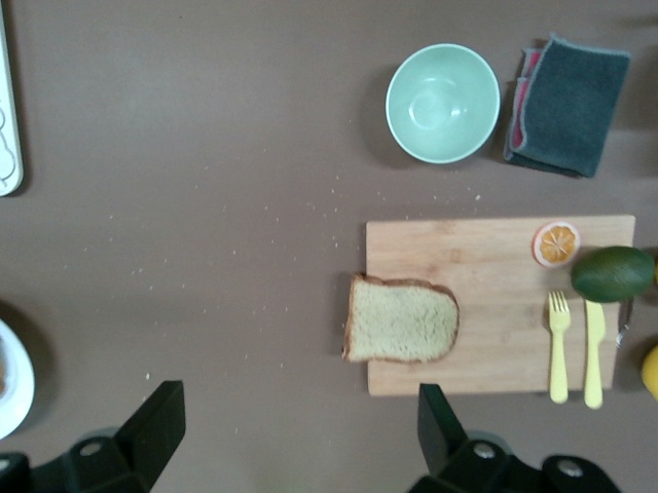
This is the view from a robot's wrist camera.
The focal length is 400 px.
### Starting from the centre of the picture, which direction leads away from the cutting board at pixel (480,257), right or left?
left

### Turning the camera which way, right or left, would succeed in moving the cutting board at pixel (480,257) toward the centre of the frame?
right

